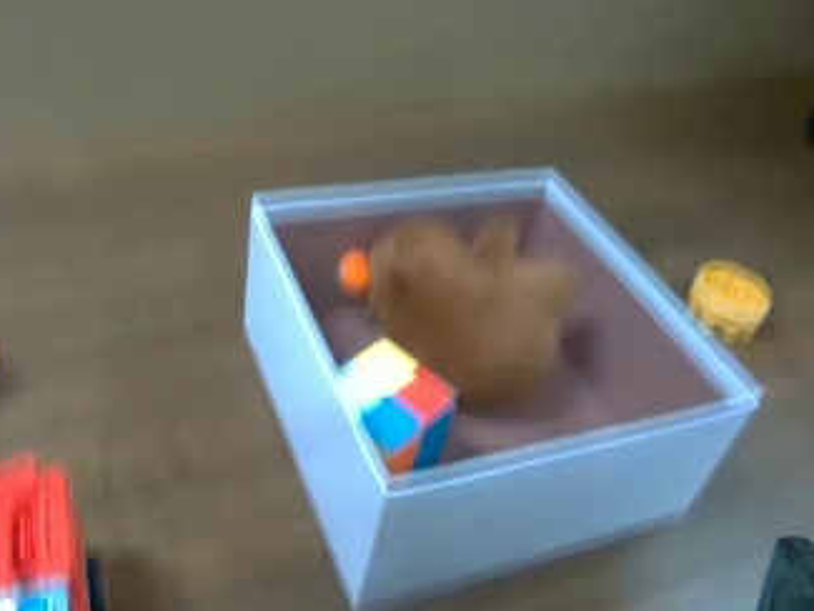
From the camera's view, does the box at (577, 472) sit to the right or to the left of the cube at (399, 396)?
Right
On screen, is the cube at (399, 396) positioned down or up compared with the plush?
Down
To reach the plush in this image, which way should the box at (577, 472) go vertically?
Up
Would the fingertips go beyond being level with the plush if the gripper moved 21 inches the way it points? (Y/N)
Y
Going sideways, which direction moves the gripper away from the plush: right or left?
Left
